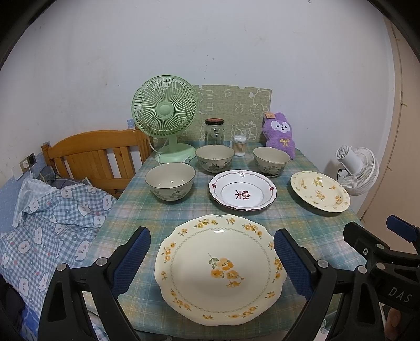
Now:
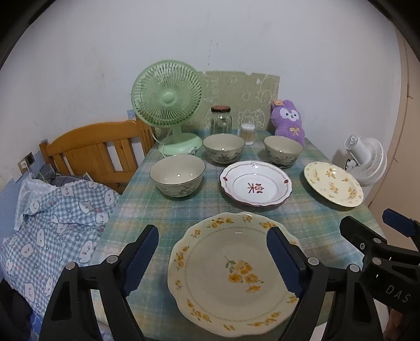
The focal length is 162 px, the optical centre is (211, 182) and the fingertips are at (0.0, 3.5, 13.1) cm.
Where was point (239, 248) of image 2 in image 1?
[222, 247]
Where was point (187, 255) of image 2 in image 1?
[174, 250]
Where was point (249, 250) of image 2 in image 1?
[232, 249]
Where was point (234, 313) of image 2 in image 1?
[214, 305]
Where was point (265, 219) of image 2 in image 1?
[247, 221]
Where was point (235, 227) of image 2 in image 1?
[219, 228]
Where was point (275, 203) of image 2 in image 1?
[259, 208]
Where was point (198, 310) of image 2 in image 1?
[180, 299]
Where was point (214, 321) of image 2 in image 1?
[193, 310]
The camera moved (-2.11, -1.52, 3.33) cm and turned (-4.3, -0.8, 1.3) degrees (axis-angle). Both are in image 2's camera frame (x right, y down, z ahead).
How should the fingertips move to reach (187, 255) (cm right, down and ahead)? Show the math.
In image 1: (174, 250)
Lens distortion: small
Without the rotation = (174, 250) rotated by (4.3, 0.8, -1.3) degrees = (179, 237)
Parallax in y = 237 - 255 = -18 px
Pixels from centre = 237 - 182 = 55 px
Depth = (focal length * move down - pixels from centre * move ahead) / parallax = (162 * (-1.52) - 55 * 3.33) / (-18) = (-246.24 - 183.15) / (-18) = -429.39 / (-18) = 23.9 cm
Right of the camera ~ -3.8 cm
Down from the camera ~ 11.6 cm
From the fingertips = (right, down, depth) - fingertips = (-3.8, 11.6, 23.9) - (0.0, 3.5, 13.1) = (-3.8, 8.1, 10.8) cm
Would the fingertips close on that exact spot? no
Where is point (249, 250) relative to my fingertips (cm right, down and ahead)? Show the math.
In image 1: (232, 249)
Lens distortion: too large to triangulate
Estimated depth ~ 25.6 cm
Right of the camera ~ 6.6 cm
Down from the camera ~ 11.6 cm
From the fingertips = (right, down, depth) - fingertips = (6.6, 11.6, 25.6) - (0.0, 3.5, 13.1) = (6.6, 8.1, 12.5) cm
Would the fingertips close on that exact spot? no
